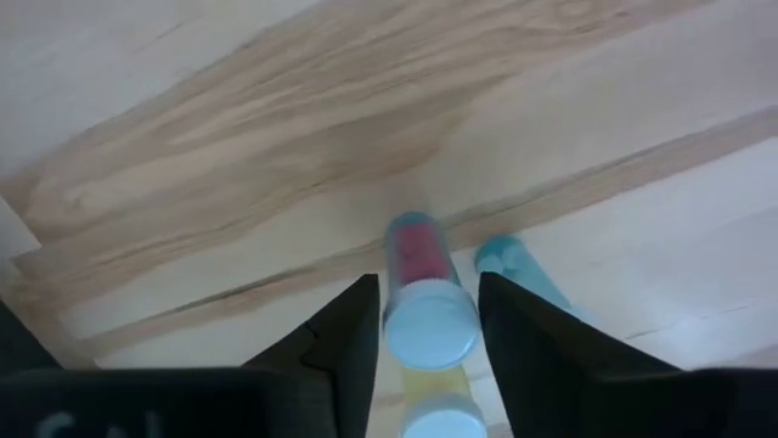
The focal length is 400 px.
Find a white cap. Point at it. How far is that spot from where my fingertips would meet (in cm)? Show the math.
Where the fingertips would meet: at (429, 291), depth ≈ 11.0 cm
White cap: at (430, 315), depth ≈ 10.0 cm
Ahead = object depth − fingertip depth = 10.0 − 11.0 = -1.0 cm
Right of the fingertips ≈ -0.1 cm
Down from the fingertips ≈ 0.4 cm
Total distance = √(ahead² + right² + down²) = √((-1.0)² + (-0.1)² + 0.4²) = 1.1 cm
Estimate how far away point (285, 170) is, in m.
0.147
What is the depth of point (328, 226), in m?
0.157
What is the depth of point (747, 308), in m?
0.181
